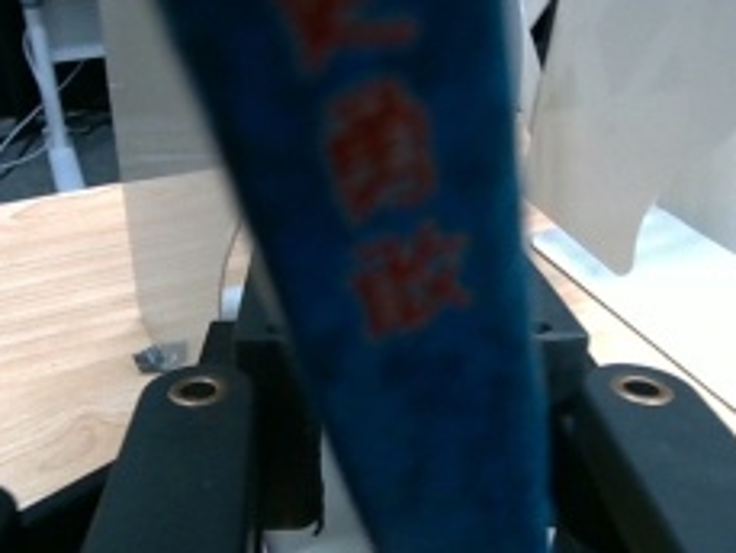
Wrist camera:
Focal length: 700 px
Depth reading at the spot at column 724, row 493? I need it in mm. No need to be exact. Digits only.
62
What is the depth value of the spot at column 20, row 162? I need it in mm. No need to be exact. Digits only.
1920
I need the depth offset of the spot at column 72, row 114 relative to the spot at column 615, row 81, please. I need it in mm. No need to be exact. Digits only.
1862
